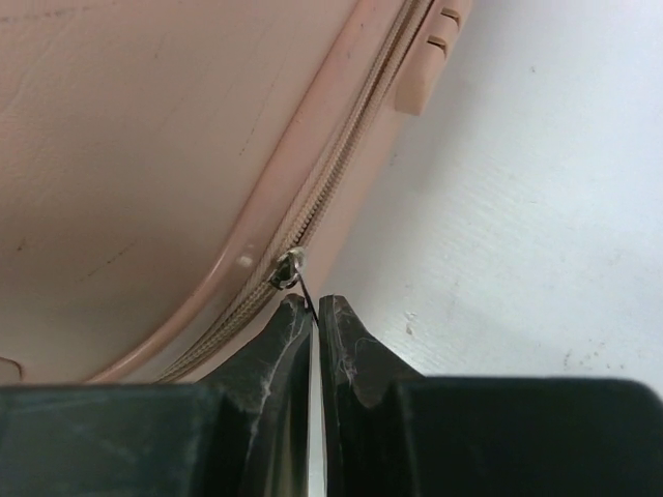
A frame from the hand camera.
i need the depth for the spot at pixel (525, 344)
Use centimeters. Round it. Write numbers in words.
Twenty-three centimetres

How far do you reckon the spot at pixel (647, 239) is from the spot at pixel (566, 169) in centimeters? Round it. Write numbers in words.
Six centimetres

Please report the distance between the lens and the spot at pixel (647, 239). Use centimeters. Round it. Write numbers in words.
Twenty-four centimetres

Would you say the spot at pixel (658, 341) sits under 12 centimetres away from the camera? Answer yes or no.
No

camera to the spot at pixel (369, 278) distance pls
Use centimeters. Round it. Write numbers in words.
Twenty-five centimetres

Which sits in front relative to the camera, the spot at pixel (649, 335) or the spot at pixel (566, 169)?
The spot at pixel (649, 335)

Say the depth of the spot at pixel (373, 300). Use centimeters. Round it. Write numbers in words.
Twenty-five centimetres

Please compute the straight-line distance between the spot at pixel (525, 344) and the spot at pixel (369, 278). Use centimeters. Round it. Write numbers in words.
Nine centimetres

